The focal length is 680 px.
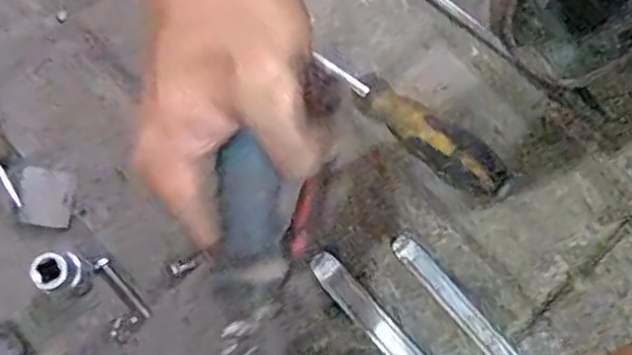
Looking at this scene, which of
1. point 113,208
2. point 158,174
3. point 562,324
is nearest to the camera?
point 158,174

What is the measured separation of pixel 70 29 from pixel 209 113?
0.380 metres

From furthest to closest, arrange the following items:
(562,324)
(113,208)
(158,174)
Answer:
1. (113,208)
2. (562,324)
3. (158,174)

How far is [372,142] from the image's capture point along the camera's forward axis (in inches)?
20.22

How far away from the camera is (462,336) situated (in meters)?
0.484

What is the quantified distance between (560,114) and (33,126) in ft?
1.346

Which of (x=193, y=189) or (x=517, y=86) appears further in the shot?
(x=517, y=86)

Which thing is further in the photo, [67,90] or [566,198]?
[67,90]

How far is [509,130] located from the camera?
0.516 metres

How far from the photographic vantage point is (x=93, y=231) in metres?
0.521

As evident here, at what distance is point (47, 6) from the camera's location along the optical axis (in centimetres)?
57.0

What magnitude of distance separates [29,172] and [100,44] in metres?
0.117

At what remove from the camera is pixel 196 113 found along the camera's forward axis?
235 mm

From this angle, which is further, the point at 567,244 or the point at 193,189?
the point at 567,244

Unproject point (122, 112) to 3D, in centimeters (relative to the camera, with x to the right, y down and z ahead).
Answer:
(-15.4, -5.2, 55.4)

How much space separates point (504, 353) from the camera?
478 millimetres

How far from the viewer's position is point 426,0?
548mm

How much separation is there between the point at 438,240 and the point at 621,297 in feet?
0.460

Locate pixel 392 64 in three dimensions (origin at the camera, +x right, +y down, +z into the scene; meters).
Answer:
(0.061, -0.090, 0.537)

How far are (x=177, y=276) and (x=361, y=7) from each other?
0.258m

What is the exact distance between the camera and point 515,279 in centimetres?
49.6

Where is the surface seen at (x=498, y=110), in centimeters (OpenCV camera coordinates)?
(14.2, -5.2, 51.8)

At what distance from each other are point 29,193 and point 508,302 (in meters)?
0.373
